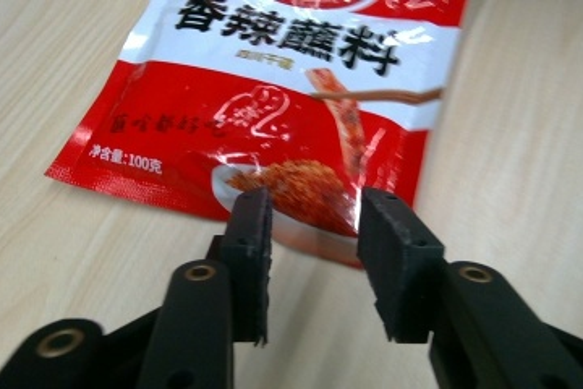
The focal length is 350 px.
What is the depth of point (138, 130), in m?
0.15
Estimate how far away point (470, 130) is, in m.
0.16
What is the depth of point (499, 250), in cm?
14.3
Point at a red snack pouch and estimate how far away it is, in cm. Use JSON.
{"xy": [271, 93], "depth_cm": 15.5}
